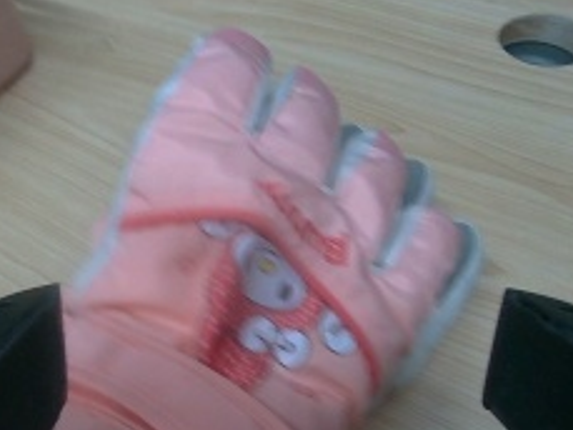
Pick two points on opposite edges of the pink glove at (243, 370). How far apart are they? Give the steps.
Physical size ≈ 8.4 cm
Edge pixels: (73, 291), (359, 424)
Apparent size = √((359 - 73)² + (424 - 291)²) = 315 px
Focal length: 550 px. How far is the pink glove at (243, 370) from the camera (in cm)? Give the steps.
Depth = focal length · physical size / apparent size = 550 · 8.4 / 315 = 14.7 cm
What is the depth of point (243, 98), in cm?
16.0
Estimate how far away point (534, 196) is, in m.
0.244
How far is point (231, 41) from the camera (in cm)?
17.8
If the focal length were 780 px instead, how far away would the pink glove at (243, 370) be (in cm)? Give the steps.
Depth = focal length · physical size / apparent size = 780 · 8.4 / 315 = 20.8 cm
